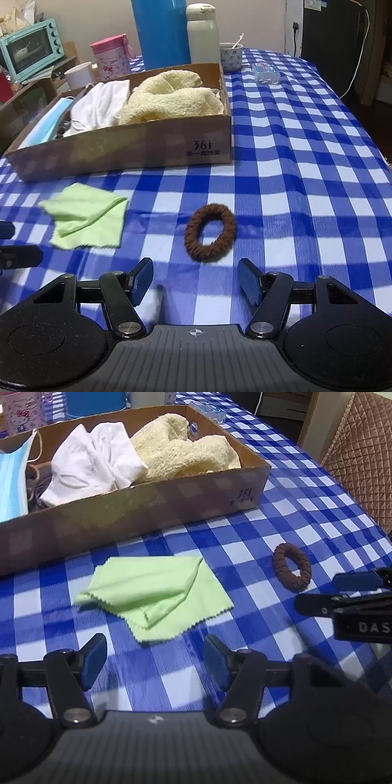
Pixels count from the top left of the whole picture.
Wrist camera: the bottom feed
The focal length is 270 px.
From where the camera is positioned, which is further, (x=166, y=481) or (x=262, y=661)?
(x=166, y=481)

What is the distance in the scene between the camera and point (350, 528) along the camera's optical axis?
350mm

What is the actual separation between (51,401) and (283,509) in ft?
2.182

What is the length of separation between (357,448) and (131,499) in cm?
97.2

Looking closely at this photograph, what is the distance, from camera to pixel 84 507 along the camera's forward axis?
0.203m

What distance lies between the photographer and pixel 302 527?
0.325m

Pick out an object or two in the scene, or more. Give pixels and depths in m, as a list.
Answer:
- folded lime-green cloth (159, 592): 0.218 m

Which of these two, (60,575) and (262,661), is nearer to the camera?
(262,661)

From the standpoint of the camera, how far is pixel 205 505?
0.279 meters

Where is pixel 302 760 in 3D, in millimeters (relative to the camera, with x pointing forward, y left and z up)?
(45, -25, -37)

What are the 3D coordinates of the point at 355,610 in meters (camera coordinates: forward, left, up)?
(0.150, -0.105, -0.016)

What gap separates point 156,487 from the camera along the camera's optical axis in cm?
22.4

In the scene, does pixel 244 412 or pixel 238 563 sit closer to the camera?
pixel 238 563

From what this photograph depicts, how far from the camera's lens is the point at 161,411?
35.6 centimetres

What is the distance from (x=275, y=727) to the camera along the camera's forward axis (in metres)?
0.057

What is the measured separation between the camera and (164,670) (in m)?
0.197

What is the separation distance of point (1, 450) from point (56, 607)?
26.8 centimetres

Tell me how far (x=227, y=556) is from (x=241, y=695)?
211 mm
